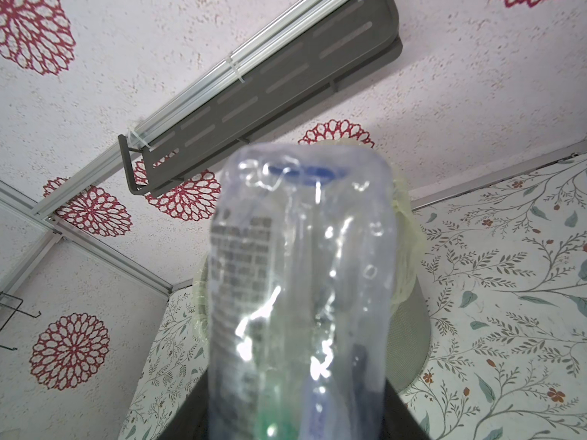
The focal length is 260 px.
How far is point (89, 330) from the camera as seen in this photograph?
71.7 cm

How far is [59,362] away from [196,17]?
80.4cm

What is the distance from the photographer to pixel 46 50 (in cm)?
41.2

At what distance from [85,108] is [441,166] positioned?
0.72m

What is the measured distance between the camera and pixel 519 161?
1.675ft

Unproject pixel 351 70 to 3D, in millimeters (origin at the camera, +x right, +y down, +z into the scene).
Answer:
(75, -180, 326)

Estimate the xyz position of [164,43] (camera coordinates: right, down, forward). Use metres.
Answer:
(-0.205, -0.263, 0.399)

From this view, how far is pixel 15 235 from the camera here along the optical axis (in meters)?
0.63

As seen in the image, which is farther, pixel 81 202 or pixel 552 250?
pixel 81 202

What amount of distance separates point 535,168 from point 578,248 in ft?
0.60

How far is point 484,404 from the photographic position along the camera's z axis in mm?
337

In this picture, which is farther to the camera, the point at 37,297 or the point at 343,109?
the point at 37,297

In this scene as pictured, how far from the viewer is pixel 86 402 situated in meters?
0.67

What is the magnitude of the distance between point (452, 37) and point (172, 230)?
735 mm

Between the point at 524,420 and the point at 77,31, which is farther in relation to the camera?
the point at 77,31

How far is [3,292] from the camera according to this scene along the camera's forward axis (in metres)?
0.57

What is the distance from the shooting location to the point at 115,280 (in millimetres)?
812

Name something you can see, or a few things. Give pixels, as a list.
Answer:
- clear plastic bottle (298, 289)
- bin (409, 340)
